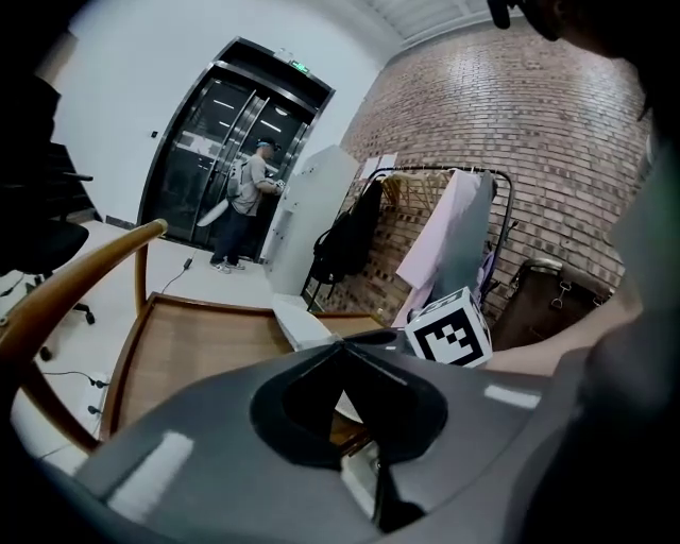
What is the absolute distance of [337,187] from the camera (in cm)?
173.4

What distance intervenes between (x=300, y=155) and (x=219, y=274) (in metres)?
2.055

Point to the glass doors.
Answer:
[230, 158]

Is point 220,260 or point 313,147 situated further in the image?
point 313,147

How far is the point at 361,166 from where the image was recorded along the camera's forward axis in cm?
171.7

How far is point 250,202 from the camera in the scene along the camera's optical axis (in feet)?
5.120

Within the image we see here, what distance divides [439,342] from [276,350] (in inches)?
9.83

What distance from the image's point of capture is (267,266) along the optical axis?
2183 millimetres

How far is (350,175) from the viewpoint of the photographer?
1742 mm

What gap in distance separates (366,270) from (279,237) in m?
1.272

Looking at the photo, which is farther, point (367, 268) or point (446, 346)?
point (367, 268)

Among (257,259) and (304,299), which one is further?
(257,259)

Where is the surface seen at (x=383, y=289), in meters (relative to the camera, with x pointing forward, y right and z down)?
(1.193, 0.332, 0.147)

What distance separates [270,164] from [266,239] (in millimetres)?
1189

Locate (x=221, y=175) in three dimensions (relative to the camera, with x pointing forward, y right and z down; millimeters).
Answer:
(1771, -1676, -1347)

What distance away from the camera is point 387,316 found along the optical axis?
111.0 cm

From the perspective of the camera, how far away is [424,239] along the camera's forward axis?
52.9cm

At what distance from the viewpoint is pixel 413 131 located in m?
1.194
